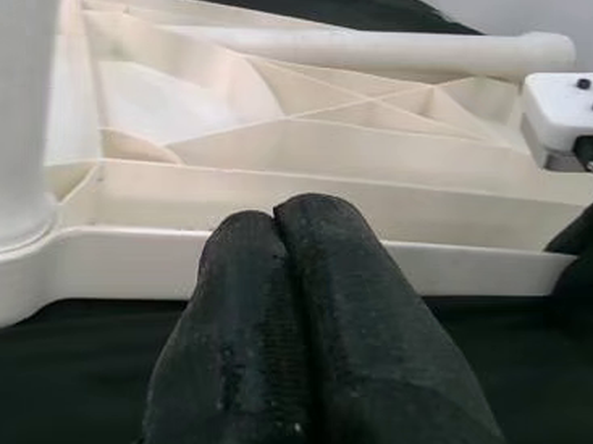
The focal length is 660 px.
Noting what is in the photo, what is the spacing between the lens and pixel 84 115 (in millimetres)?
292

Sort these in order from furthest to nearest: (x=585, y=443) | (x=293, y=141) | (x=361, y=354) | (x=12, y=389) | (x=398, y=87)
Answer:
(x=398, y=87) > (x=293, y=141) > (x=585, y=443) > (x=12, y=389) > (x=361, y=354)

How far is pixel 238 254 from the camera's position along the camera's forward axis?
0.078m

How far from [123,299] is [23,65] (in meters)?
0.102

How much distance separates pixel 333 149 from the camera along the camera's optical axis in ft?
1.169

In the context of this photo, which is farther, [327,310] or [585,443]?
[585,443]

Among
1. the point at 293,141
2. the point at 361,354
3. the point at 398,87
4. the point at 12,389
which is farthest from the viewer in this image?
the point at 398,87

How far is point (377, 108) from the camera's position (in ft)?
1.359

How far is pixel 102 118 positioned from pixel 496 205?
0.685ft

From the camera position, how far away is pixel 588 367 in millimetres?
301

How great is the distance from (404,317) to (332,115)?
330 mm

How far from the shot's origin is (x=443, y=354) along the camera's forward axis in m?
0.066

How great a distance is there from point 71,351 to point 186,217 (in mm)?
78

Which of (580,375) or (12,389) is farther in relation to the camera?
(580,375)

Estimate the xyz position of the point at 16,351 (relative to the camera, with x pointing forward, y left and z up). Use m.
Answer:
(0.215, 0.092, -0.043)

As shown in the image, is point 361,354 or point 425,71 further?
point 425,71

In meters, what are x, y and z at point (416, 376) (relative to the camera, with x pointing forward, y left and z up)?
(0.062, -0.011, -0.014)

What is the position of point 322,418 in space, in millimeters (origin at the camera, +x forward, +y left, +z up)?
(63, -2, -18)

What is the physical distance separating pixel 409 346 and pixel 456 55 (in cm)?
49.0

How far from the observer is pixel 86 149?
26.9 centimetres

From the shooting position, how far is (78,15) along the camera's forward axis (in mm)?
411

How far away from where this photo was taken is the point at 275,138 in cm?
34.1

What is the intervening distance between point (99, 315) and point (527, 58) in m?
0.434
